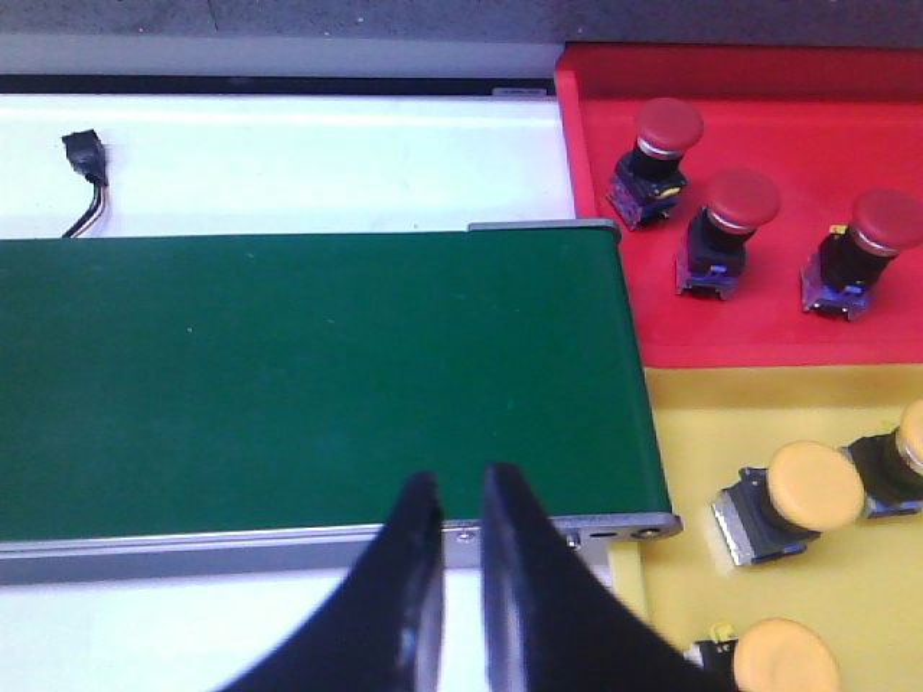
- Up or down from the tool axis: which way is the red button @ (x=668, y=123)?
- Up.
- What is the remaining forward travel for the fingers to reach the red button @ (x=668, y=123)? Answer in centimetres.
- About 31.2 cm.
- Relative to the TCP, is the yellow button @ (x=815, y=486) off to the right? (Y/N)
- Y.
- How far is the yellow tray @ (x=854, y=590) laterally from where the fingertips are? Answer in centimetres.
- Right: 18.6 cm.
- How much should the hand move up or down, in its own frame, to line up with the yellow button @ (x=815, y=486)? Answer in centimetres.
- Down: 9.1 cm.
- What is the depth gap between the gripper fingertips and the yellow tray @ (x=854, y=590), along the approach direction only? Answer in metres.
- About 0.180 m.
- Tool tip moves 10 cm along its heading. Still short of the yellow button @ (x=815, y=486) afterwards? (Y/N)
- Y.
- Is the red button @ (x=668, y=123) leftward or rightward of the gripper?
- Right.
